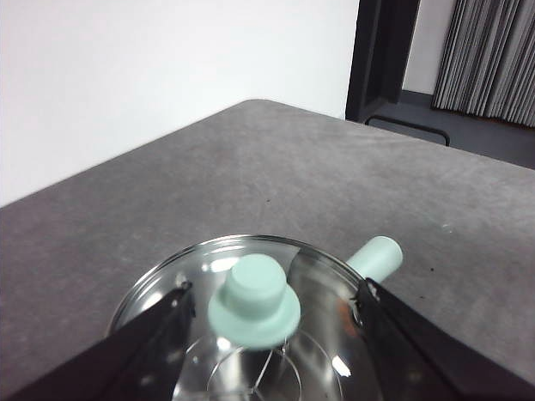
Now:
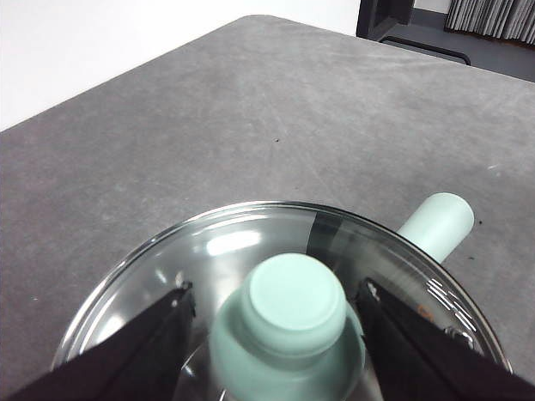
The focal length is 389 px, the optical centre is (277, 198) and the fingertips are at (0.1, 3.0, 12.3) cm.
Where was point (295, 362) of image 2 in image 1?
[259, 313]
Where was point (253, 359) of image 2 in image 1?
[235, 316]
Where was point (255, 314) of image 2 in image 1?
[235, 284]
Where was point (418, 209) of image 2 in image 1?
[361, 248]
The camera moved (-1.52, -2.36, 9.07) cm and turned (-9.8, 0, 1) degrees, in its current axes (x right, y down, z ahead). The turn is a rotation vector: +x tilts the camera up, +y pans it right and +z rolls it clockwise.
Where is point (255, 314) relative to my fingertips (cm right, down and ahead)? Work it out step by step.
Same point in image 1: (235, 284)
Lens distortion: small
With the camera's turn undone = (235, 284) rotated by (9.8, 0, -1) degrees = (237, 217)
Parallax in y = 217 - 314 = -97 px
Pixels from centre = 217 - 198 = 19 px
Depth = (focal length · move down - pixels from centre · move ahead) / parallax = (389 · (-2.36) - 19 · 9.07) / (-97) = (-918.04 - 172.33) / (-97) = -1090.37 / (-97) = 11.2 cm
Right of the camera = (x - centre x) · depth / focal length = (255 - 277) · 11.2 / 389 = -0.6 cm
Down from the camera = (y - centre y) · depth / focal length = (314 - 198) · 11.2 / 389 = 3.3 cm
From the fingertips = (right, down, depth) - fingertips = (-0.6, 3.3, 11.2) - (0.1, 3.0, 12.3) = (-0.7, 0.3, -1.1) cm
Between the fingers? yes
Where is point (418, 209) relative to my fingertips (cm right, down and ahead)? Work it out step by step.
Same point in image 1: (361, 248)
Lens distortion: small
With the camera's turn undone = (361, 248) rotated by (9.8, 0, -1) degrees = (361, 180)
Parallax in x = 361 - 418 = -57 px
Pixels from centre = 361 - 277 = 84 px
Depth = (focal length · move right - pixels from centre · move ahead) / parallax = (389 · (-1.52) - 84 · 9.07) / (-57) = (-591.28 - 761.88) / (-57) = -1353.16 / (-57) = 23.7 cm
Right of the camera = (x - centre x) · depth / focal length = (418 - 277) · 23.7 / 389 = 8.6 cm
Down from the camera = (y - centre y) · depth / focal length = (209 - 198) · 23.7 / 389 = 0.7 cm
From the fingertips = (right, down, depth) - fingertips = (8.6, 0.7, 23.7) - (0.1, 3.0, 12.3) = (8.5, -2.3, 11.4) cm
Between the fingers? no
